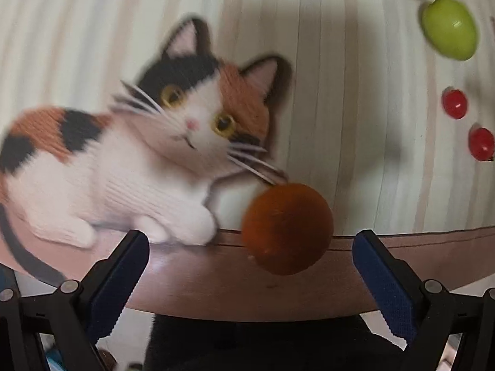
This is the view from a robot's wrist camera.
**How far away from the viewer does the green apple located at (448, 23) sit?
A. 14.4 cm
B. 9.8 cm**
A. 14.4 cm

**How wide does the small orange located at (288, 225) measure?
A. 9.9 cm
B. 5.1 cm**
B. 5.1 cm

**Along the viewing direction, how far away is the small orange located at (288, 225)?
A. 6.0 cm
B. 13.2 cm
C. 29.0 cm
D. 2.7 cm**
B. 13.2 cm

